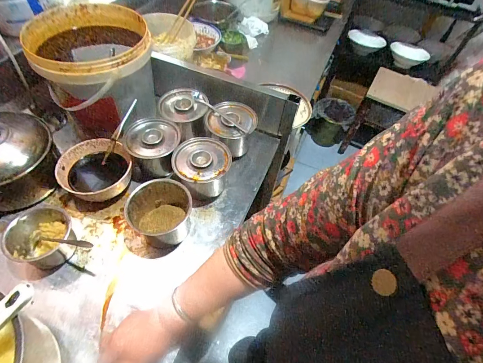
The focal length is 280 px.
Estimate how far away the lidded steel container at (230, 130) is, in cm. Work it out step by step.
Opposite edges: (233, 101), (233, 158)
Actual size ≈ 13.7 cm
Size in the image = 158 - 101 = 57 px
Distance from the camera = focal length * actual size / size in the image = 280 * 13.7 / 57 = 67.3 cm
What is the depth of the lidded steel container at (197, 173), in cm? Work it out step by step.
Opposite edges: (201, 137), (201, 201)
Actual size ≈ 13.9 cm
Size in the image = 201 - 137 = 64 px
Distance from the camera = focal length * actual size / size in the image = 280 * 13.9 / 64 = 60.8 cm
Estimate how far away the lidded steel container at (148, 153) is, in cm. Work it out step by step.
Opposite edges: (146, 118), (146, 180)
Actual size ≈ 14.2 cm
Size in the image = 180 - 118 = 62 px
Distance from the camera = focal length * actual size / size in the image = 280 * 14.2 / 62 = 64.1 cm
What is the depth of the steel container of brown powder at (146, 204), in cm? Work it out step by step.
Opposite edges: (157, 178), (157, 258)
Actual size ≈ 15.3 cm
Size in the image = 258 - 178 = 80 px
Distance from the camera = focal length * actual size / size in the image = 280 * 15.3 / 80 = 53.5 cm
